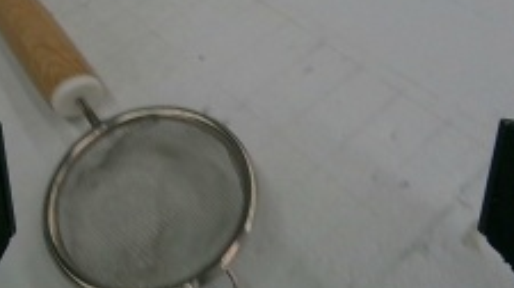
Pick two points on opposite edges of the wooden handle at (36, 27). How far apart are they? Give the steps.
Physical size: about 2.1 cm
Opposite edges: (10, 47), (51, 17)
Size in the image = sqrt((51 - 10)^2 + (47 - 17)^2) = 51 px
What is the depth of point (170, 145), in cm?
18.4
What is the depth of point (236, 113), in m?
0.190
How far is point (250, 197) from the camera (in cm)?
16.0
